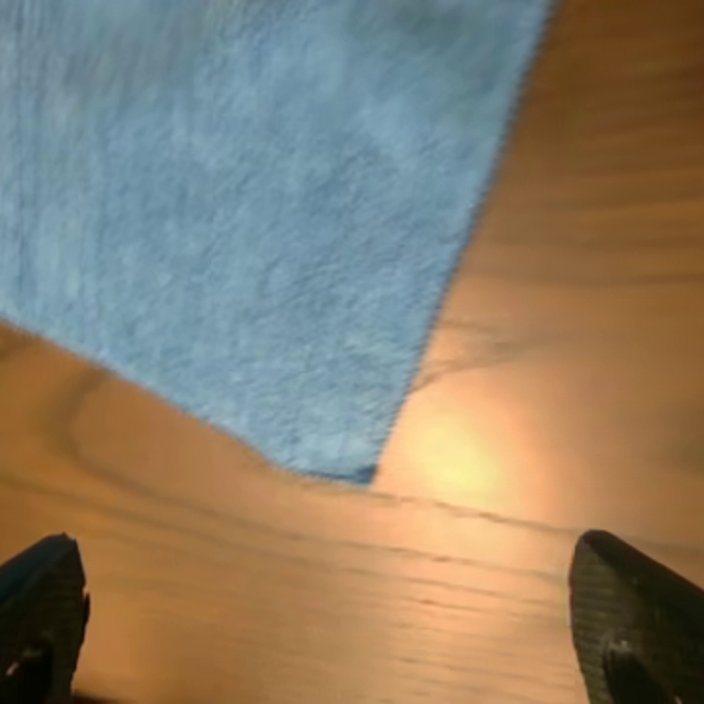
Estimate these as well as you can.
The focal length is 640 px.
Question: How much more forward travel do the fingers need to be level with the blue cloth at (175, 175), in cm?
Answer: 12.8

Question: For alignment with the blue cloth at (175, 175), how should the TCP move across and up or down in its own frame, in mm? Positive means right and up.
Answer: (-45, 39)

